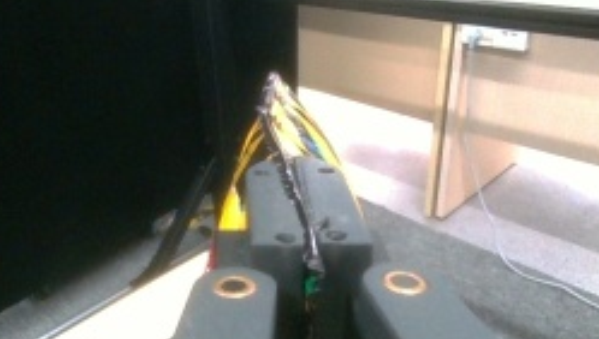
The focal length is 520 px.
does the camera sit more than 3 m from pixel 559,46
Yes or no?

No

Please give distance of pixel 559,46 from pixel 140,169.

1.10 m

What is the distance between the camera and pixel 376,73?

1.71 m

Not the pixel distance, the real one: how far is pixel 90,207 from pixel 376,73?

0.97 m

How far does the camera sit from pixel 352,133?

2.34 m

